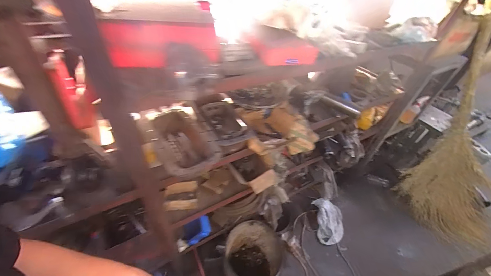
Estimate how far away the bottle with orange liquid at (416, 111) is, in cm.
147.2
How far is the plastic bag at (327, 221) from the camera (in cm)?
152.0
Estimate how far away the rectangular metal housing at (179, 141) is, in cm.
72.4
